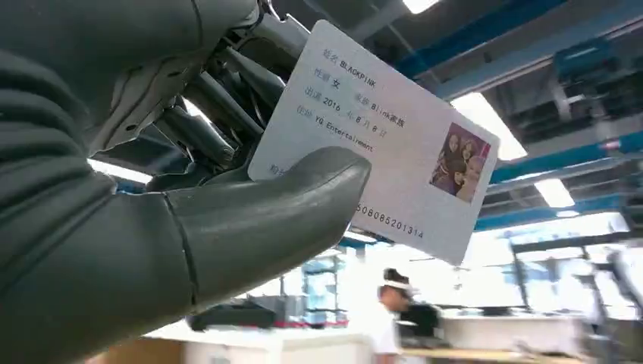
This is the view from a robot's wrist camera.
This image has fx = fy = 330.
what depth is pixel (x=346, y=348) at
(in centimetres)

In camera coordinates, pixel (x=346, y=348) has a depth of 57.2 cm.

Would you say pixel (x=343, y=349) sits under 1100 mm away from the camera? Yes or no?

yes

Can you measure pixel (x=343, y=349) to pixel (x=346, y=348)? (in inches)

From pixel (x=343, y=349) to pixel (x=346, y=348) it is 0.2 in.

